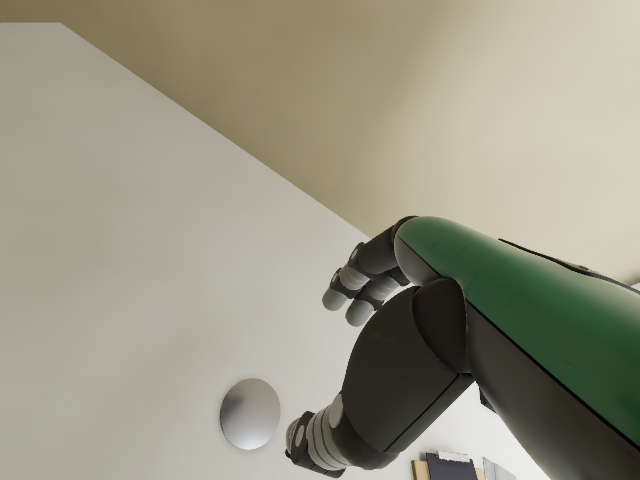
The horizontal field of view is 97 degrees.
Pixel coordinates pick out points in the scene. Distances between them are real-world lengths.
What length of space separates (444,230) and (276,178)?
0.534m

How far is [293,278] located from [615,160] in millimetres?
810

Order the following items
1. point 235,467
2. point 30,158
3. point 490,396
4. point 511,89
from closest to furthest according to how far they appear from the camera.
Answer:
1. point 490,396
2. point 235,467
3. point 30,158
4. point 511,89

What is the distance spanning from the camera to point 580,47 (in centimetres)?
58.0

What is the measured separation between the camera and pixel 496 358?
0.229 feet

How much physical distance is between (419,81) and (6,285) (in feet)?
2.701

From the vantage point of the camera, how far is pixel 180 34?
2.662 feet

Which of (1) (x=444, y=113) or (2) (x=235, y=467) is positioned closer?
(2) (x=235, y=467)

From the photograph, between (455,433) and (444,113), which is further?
(444,113)

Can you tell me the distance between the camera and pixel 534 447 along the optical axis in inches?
2.45

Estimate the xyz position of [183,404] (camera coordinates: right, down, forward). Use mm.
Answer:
(-143, 173, 298)

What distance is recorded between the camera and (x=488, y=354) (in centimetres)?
7.2

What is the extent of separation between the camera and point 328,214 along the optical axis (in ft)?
2.056

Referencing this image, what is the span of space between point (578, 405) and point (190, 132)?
64.7 centimetres

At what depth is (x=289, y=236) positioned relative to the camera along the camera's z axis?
0.526 metres

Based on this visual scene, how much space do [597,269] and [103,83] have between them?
1.314m

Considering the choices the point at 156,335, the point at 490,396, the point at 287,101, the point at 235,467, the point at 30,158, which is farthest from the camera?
the point at 287,101

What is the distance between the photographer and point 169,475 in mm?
261

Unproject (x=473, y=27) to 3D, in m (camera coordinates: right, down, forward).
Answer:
(0.332, -0.459, 0.613)

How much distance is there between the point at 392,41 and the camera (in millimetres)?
670

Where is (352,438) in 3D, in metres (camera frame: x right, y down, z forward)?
(0.012, 0.073, 0.104)

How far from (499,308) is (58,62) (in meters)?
0.751

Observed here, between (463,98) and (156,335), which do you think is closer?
(156,335)
